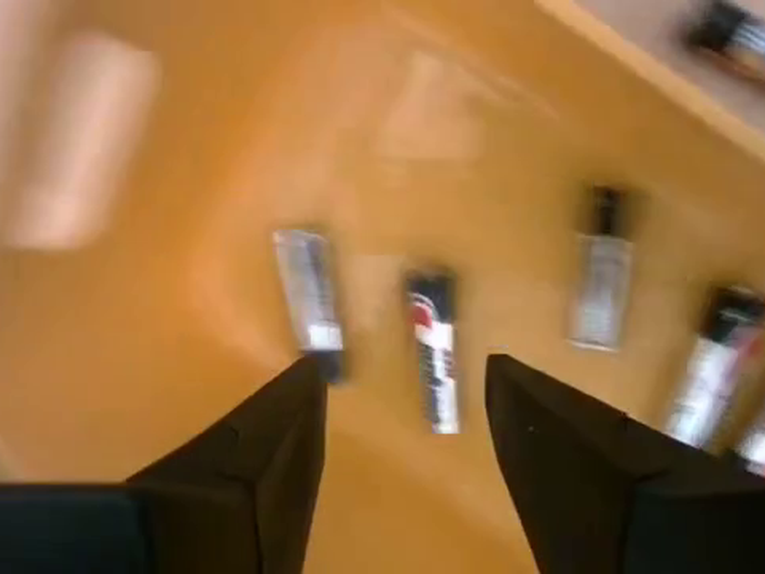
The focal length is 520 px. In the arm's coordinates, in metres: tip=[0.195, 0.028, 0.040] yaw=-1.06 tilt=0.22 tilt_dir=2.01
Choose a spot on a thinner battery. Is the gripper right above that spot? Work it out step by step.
Thinner battery: pixel (740, 311)
Going straight down, the gripper lands at: (430, 306)
Error right in the picture ≈ 0.081 m
Error up in the picture ≈ 0.005 m
Picture right, in the arm's axes = (cos(yaw), sin(yaw)) = (cos(-1.06), sin(-1.06)) = (0.489, -0.872)
Picture up, in the arm's axes = (-sin(yaw), cos(yaw)) = (0.872, 0.489)
Move = error right × picture right + error up × picture up = 0.081 × (0.489, -0.872) + 0.005 × (0.872, 0.489) = (0.044, -0.068) m
Target = tip + move = (0.195, 0.028) + (0.044, -0.068) = (0.239, -0.040) m
Distance to move = √(0.044² + (-0.068)²) = 0.081 m
Lined up (within 0.02 m)? 0.081 ≥ 0.02, so no
